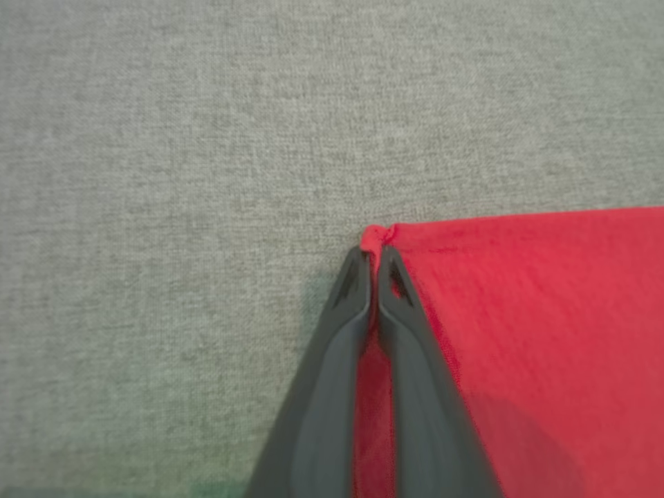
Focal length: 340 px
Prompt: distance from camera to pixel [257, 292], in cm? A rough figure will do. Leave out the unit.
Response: 9

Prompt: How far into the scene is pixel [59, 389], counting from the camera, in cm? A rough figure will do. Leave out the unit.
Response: 9

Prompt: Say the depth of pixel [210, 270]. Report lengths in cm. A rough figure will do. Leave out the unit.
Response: 9

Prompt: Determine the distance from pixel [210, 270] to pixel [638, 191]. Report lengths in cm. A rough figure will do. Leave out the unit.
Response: 13

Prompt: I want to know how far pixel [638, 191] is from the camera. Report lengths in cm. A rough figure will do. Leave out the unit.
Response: 9

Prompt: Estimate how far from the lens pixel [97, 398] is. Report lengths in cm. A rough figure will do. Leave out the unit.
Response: 9

